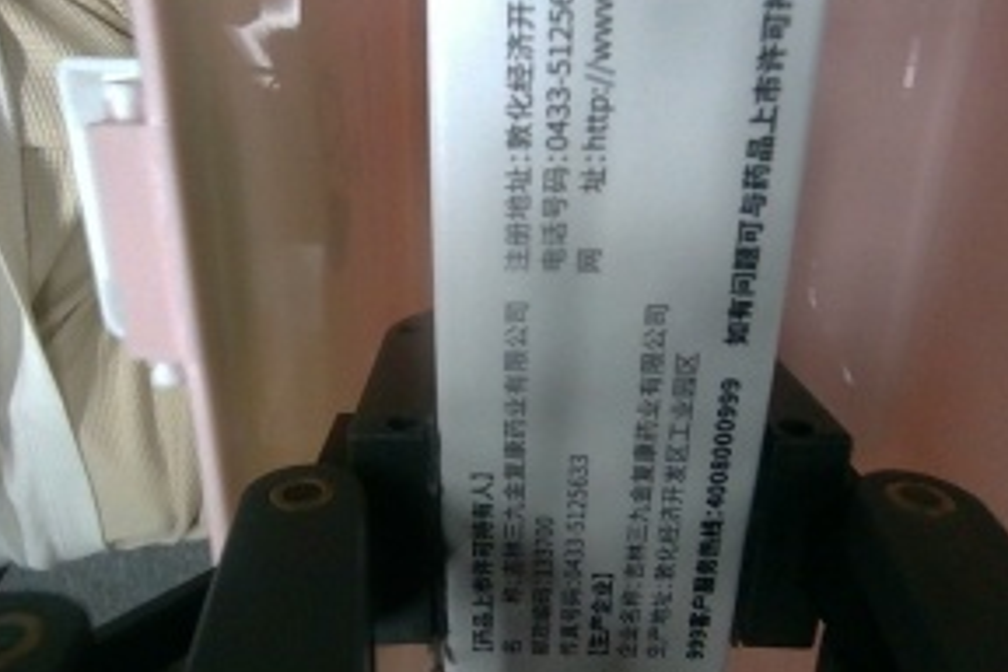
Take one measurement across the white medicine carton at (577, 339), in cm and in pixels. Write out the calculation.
True span ≈ 3.0 cm
Edge pixels: (435, 339), (775, 339)
Span in pixels = 775 − 435 = 340 px
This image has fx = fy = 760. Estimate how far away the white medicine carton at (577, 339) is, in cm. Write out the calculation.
Depth = focal length × true span ÷ span in pixels = 760 × 3.0 ÷ 340 = 6.7 cm
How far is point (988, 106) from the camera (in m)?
0.195
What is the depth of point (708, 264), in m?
0.064
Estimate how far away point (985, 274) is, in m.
0.209
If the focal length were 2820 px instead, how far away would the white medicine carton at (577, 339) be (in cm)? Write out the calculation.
Depth = focal length × true span ÷ span in pixels = 2820 × 3.0 ÷ 340 = 24.9 cm
